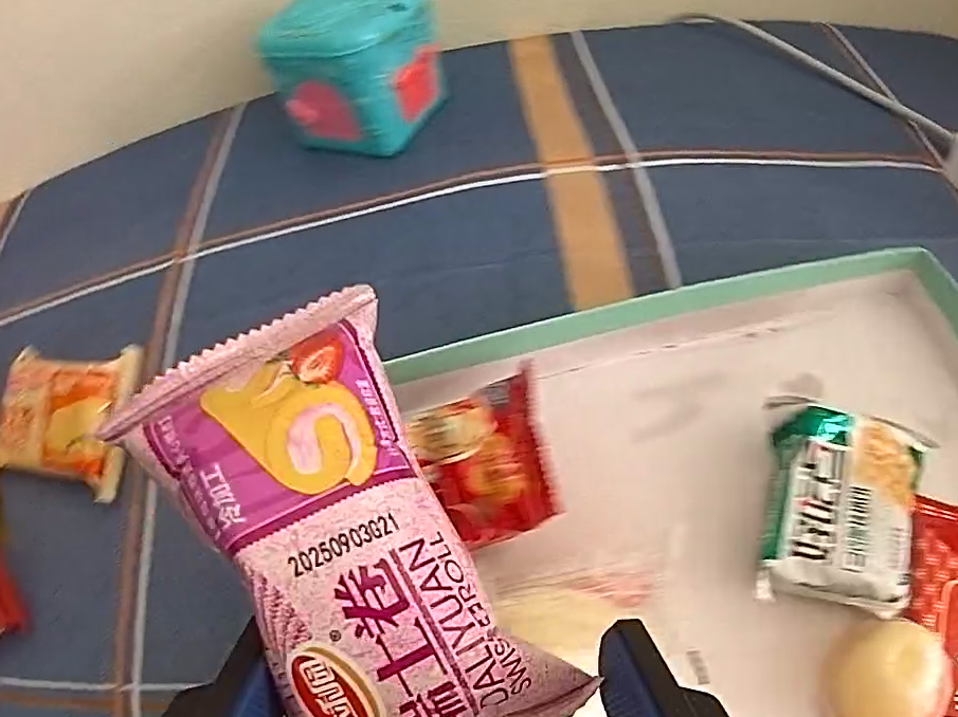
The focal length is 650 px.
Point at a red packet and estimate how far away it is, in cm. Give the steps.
Position in the image: (476, 449)
Endpoints: (465, 398), (525, 530)
Size in pixels = √((525 − 465)² + (530 − 398)²) = 145 px
True size ≈ 4.6 cm
Distance from the camera = focal length × true size ÷ size in pixels = 650 × 4.6 ÷ 145 = 20.6 cm
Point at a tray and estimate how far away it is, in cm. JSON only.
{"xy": [652, 387], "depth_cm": 24.4}
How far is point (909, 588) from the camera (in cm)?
18.1
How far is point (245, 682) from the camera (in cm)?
9.2
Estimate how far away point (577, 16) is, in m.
0.362
